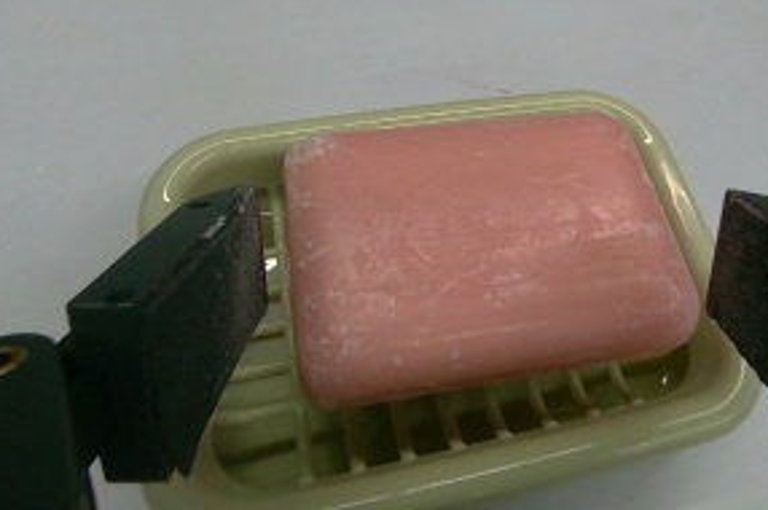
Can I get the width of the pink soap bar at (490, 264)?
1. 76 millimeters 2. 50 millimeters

2.

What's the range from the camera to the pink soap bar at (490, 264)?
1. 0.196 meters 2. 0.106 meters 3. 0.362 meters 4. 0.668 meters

2.

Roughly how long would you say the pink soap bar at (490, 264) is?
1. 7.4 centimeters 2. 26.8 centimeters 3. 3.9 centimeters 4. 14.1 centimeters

1.

